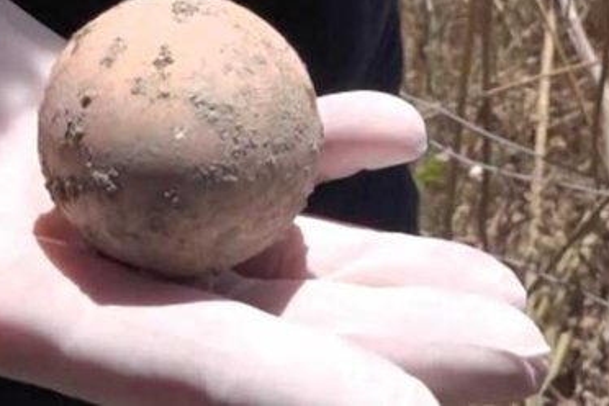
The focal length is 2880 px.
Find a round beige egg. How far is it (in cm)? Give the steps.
Pixel: (179, 133)
Endpoints: (97, 18), (261, 248)
Apparent span = √((261 - 97)² + (248 - 18)²) = 282 px
Actual span ≈ 4.7 cm
Depth = focal length × actual span / apparent span = 2880 × 4.7 / 282 = 48.0 cm
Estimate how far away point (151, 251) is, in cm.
47.7
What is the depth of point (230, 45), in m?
0.488
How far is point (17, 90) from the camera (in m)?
0.510
